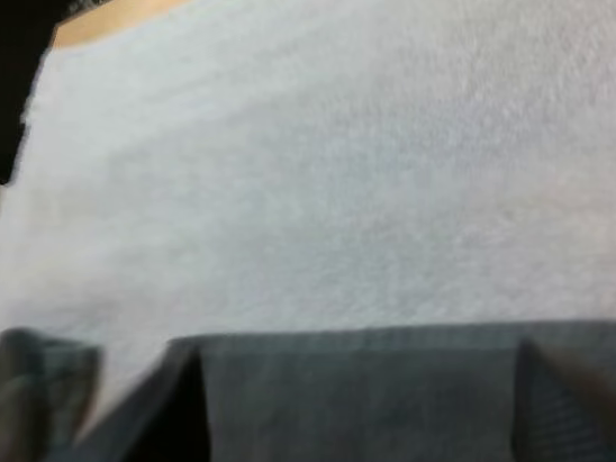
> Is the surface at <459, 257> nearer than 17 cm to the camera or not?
No.
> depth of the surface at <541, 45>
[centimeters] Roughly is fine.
39 cm.
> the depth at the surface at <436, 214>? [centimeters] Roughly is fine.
39 cm.
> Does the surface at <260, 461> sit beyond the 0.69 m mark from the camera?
No.
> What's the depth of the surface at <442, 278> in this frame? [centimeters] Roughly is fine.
38 cm.
